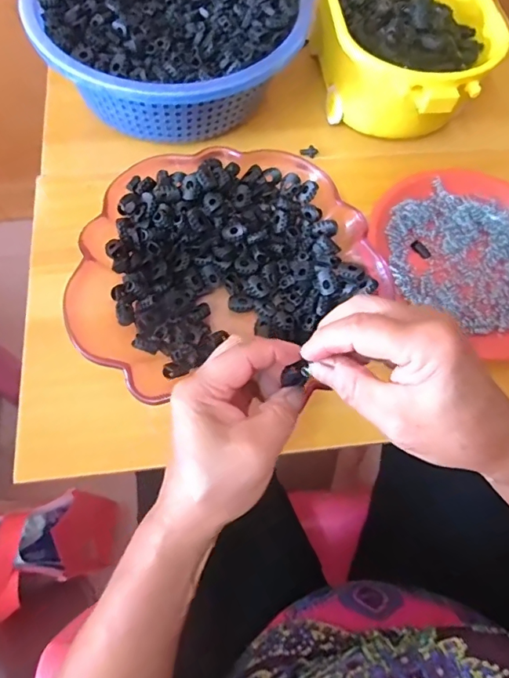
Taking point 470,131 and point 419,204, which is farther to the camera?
point 470,131

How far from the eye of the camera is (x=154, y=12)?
0.429 metres

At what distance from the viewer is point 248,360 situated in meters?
0.276

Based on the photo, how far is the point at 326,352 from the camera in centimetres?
26.1

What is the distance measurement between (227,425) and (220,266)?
0.187m

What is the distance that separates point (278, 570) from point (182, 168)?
1.311 ft

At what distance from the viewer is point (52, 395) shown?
404 mm

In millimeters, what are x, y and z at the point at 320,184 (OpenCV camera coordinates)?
(59, -141, 421)

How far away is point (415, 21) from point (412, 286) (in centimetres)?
26.4

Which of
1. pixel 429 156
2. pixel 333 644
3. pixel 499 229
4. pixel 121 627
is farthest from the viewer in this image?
pixel 429 156

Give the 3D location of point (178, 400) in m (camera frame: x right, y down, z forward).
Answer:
(-0.043, 0.033, 0.267)

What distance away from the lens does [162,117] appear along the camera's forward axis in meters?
0.430

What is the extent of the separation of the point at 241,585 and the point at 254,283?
296 mm

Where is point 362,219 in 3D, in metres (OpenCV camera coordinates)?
(0.093, -0.105, 0.407)

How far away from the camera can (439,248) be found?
0.464 metres

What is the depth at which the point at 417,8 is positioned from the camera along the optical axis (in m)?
0.450

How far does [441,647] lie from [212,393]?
0.177m

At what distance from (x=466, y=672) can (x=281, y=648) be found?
0.506 ft

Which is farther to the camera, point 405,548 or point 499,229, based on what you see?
point 405,548

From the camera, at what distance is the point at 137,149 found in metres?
0.491

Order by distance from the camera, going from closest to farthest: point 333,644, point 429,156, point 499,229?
point 333,644, point 499,229, point 429,156

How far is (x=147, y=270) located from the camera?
1.300 feet
